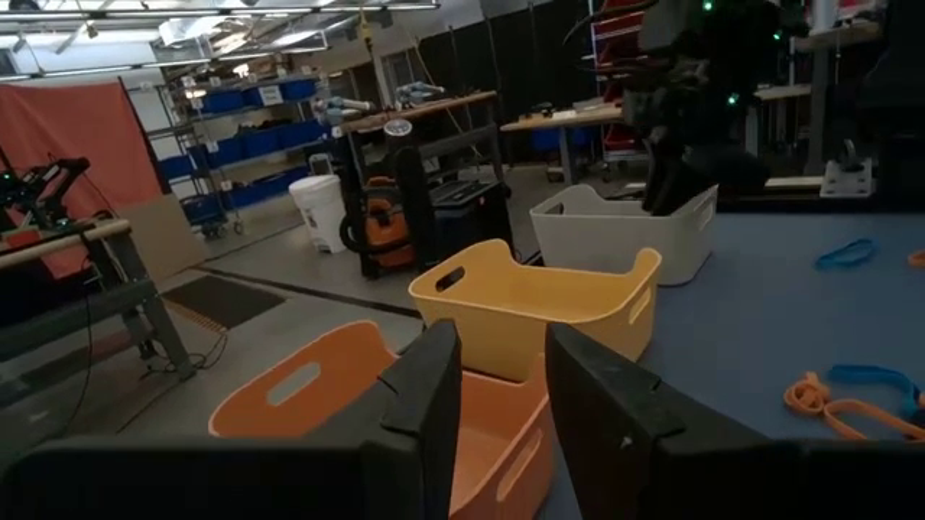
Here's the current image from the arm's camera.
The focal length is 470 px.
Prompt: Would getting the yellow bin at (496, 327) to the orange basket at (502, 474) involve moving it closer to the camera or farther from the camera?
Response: closer

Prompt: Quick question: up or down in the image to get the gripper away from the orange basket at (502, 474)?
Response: up

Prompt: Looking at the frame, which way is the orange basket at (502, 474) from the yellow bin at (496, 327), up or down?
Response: down

